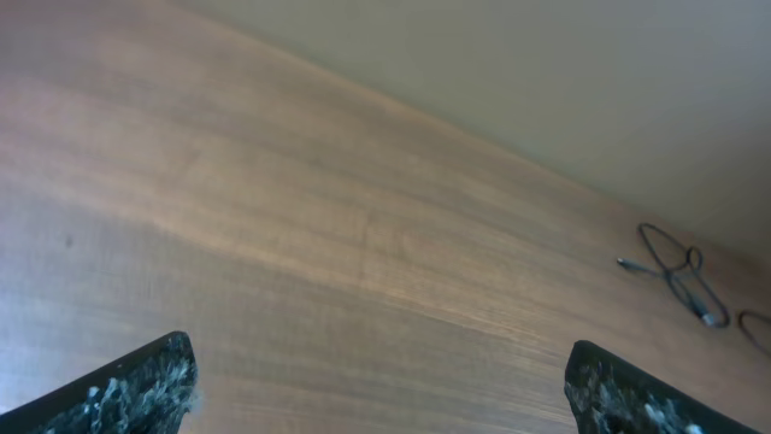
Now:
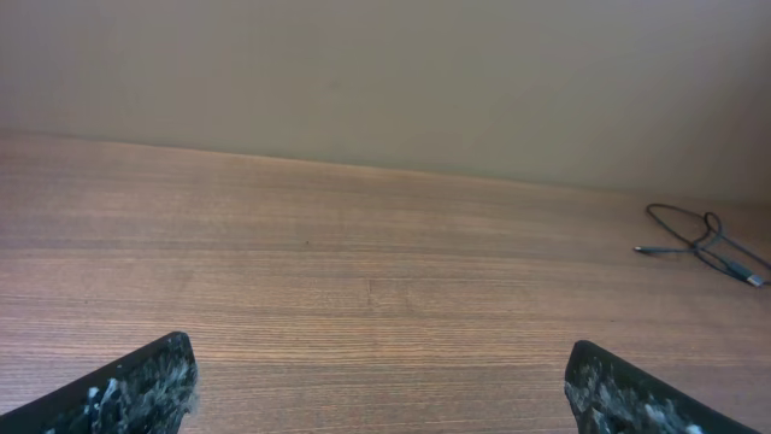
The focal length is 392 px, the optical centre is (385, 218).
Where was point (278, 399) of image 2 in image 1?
[261, 300]
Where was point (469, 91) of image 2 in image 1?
[518, 55]
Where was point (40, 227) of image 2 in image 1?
[44, 56]
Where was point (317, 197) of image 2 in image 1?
[336, 115]
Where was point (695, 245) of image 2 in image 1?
[670, 273]
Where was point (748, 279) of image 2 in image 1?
[704, 316]
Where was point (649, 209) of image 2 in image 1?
[642, 227]
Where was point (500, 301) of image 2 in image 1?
[484, 271]
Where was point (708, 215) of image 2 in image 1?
[693, 250]
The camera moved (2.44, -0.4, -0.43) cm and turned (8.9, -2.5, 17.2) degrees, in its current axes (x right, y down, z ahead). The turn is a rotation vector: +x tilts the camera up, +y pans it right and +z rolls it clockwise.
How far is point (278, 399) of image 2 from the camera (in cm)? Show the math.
Same point in image 1: (261, 300)
Lens distortion: small
Corrected for the turn = (261, 300) rotated by (-8.9, 2.5, -17.2) degrees = (313, 397)
Shift in x = 313 - 278 = 35 px
Pixels from centre = 313 - 385 = -72 px
Depth = (focal length × move right - pixels from centre × move ahead) / shift = (392 × 2.44 - (-72) × (-0.43)) / 35 = (956.48 - 30.96) / 35 = 925.52 / 35 = 26.4 cm
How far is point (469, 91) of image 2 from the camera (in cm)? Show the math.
Same point in image 1: (518, 55)
Lens distortion: small
Corrected for the turn = (518, 55) rotated by (-8.9, 2.5, -17.2) degrees = (486, 88)
Shift in x = 486 - 469 = 17 px
Pixels from centre = 486 - 385 = 101 px
Depth = (focal length × move right - pixels from centre × move ahead) / shift = (392 × 2.44 - 101 × (-0.43)) / 17 = (956.48 - (-43.43)) / 17 = 999.91 / 17 = 58.8 cm
